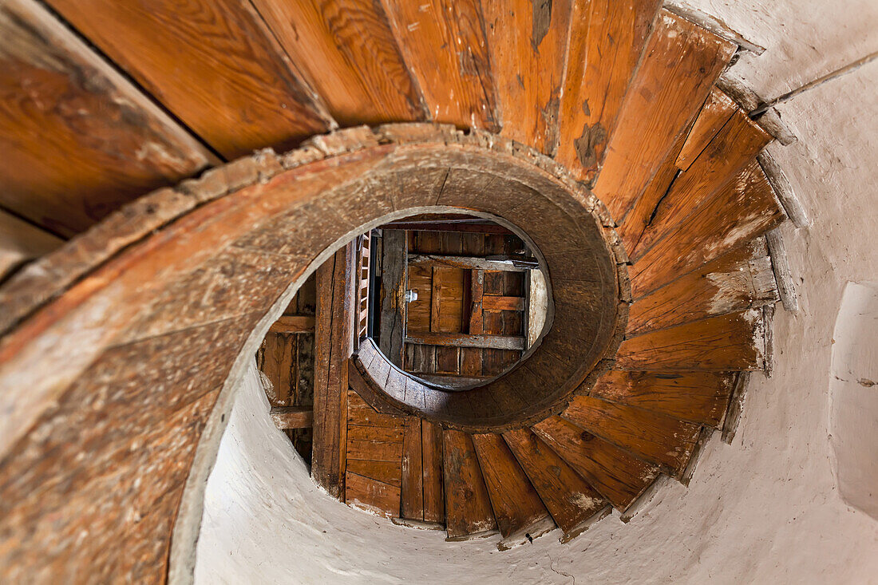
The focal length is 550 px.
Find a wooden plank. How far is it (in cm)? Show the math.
Pixel: (332, 369)
Edges: (326, 490), (339, 250)
Span in pixels = sqrt((339 - 326)**2 + (490 - 250)**2) = 240 px
Actual span ~ 171.4 cm
Distance = focal length * actual span / span in pixels = 550 * 171.4 / 240 = 392.8 cm
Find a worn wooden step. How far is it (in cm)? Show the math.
Pixel: (709, 290)
Edges: (628, 323), (770, 265)
Span in pixels = sqrt((770 - 628)**2 + (323 - 265)**2) = 153 px
Actual span ~ 77.2 cm
Distance = focal length * actual span / span in pixels = 550 * 77.2 / 153 = 277.5 cm
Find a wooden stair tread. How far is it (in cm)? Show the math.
Pixel: (555, 481)
Edges: (512, 430), (587, 520)
Span in pixels = sqrt((587 - 512)**2 + (520 - 430)**2) = 117 px
Actual span ~ 74.2 cm
Distance = focal length * actual span / span in pixels = 550 * 74.2 / 117 = 348.8 cm
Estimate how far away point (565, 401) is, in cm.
322.0
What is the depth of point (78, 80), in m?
1.510
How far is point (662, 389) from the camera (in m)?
3.049
